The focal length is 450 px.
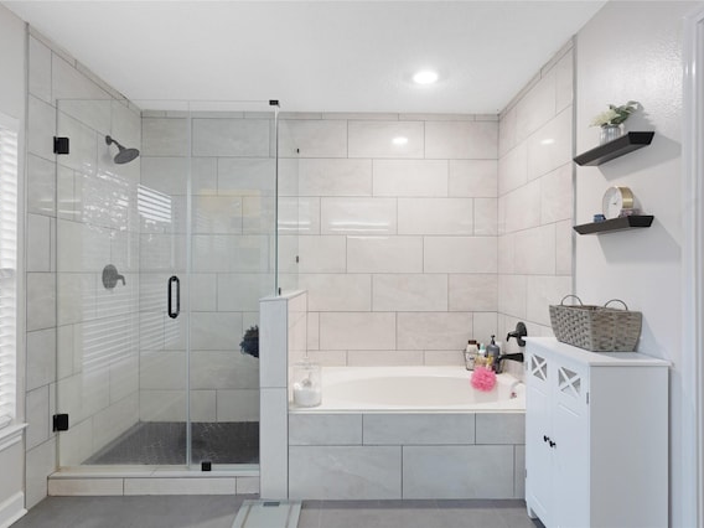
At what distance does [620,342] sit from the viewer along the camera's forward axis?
1813 millimetres

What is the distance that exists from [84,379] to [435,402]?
225 centimetres

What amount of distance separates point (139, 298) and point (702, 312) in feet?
8.36

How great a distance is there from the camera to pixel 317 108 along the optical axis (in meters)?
3.41

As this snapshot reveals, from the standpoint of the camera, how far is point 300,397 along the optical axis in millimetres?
2521

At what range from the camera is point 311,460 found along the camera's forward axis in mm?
2444

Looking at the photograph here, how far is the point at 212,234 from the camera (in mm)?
2484

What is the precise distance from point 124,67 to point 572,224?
2730 mm

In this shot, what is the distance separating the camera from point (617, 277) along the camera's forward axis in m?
1.99

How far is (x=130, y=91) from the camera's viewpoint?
9.90ft

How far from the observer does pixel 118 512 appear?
230 cm

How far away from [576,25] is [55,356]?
323 cm

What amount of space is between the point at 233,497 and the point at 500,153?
296 cm

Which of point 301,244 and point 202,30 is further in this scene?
point 301,244

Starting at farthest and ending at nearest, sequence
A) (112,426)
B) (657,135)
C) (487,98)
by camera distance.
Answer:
(487,98) → (112,426) → (657,135)

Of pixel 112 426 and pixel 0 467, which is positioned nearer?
pixel 0 467

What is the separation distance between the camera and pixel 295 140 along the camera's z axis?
3471mm

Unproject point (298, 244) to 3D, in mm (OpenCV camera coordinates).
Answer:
(-412, -147, 3463)

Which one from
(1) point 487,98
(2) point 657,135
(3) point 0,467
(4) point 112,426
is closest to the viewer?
(2) point 657,135

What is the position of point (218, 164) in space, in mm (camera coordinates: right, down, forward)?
(-734, -549, 2496)

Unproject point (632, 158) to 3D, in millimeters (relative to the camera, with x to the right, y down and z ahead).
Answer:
(1152, -435, 1877)

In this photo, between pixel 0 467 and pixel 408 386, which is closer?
pixel 0 467

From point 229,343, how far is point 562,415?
5.53ft
